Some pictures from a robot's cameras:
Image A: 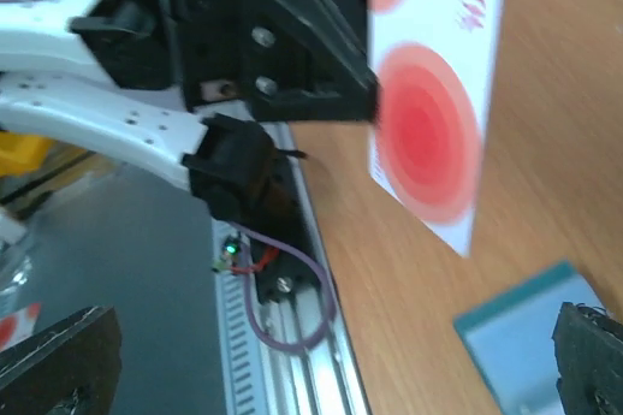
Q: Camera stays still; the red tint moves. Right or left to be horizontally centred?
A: Left
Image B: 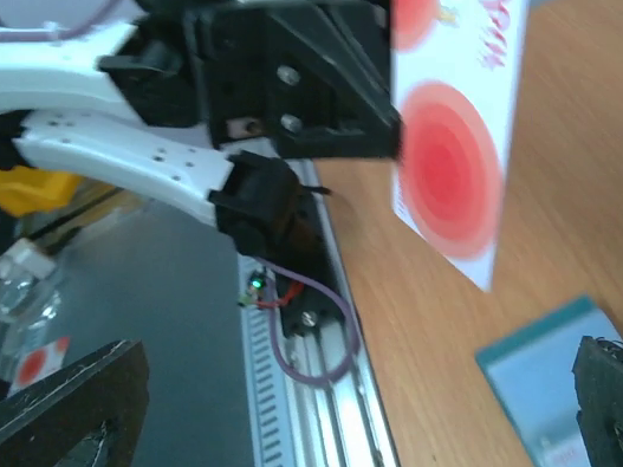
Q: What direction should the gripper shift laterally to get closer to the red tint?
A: Right
